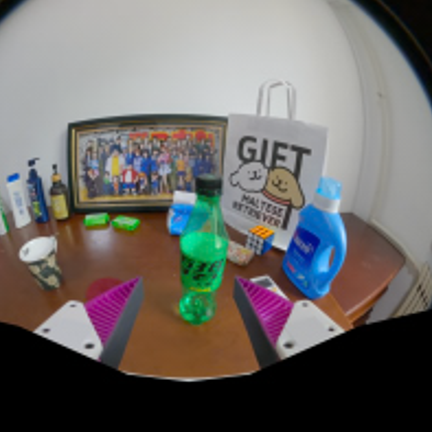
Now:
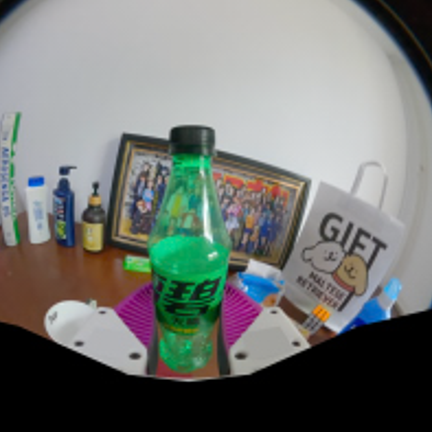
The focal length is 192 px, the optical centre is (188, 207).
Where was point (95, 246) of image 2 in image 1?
[63, 214]
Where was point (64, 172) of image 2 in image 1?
[31, 163]
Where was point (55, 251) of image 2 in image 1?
[36, 228]
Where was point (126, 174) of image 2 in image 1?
[76, 153]
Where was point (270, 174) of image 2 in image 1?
[190, 121]
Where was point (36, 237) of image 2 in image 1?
[20, 222]
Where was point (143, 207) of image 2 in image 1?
[93, 174]
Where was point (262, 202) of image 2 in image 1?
[188, 147]
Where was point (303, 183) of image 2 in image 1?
[225, 122]
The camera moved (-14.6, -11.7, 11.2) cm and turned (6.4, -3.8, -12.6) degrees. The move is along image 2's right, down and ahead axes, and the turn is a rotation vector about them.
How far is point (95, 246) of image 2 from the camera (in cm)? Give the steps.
Same point in image 1: (63, 214)
Lens distortion: too large to triangulate
Estimated depth ≈ 50.1 cm
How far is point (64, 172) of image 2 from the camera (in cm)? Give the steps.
Same point in image 1: (31, 163)
Lens distortion: too large to triangulate
Estimated depth ≈ 43.8 cm
